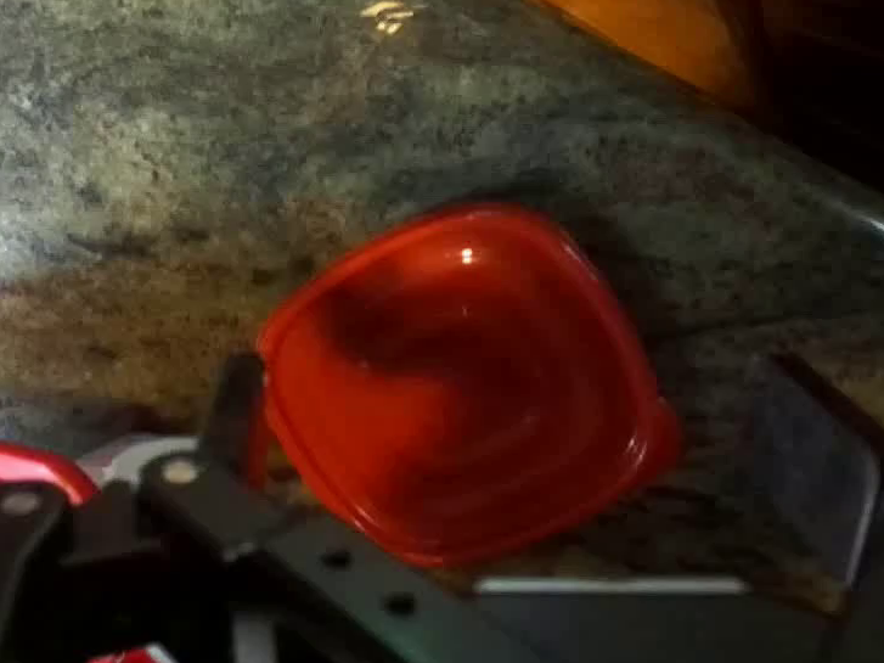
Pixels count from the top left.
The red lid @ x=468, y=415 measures 0.16m across.
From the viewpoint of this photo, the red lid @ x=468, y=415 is 0.40m away.
